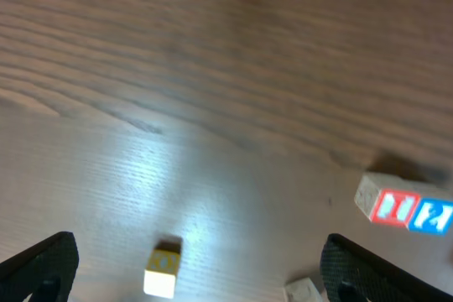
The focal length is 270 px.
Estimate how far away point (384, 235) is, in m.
0.255
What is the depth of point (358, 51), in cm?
20.2
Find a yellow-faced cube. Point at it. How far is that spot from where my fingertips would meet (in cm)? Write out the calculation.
Where the fingertips would meet: at (193, 247), depth ≈ 9.5 cm
Yellow-faced cube: at (164, 262), depth ≈ 27.4 cm
Ahead = object depth - fingertip depth = 27.4 - 9.5 = 17.9 cm
Right of the fingertips ≈ -3.2 cm
Down from the fingertips ≈ 7.9 cm
Straight-line distance = sqrt(ahead^2 + right^2 + down^2) = sqrt(17.9^2 + (-3.2)^2 + 7.9^2) = 19.8 cm
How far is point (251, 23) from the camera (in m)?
0.203
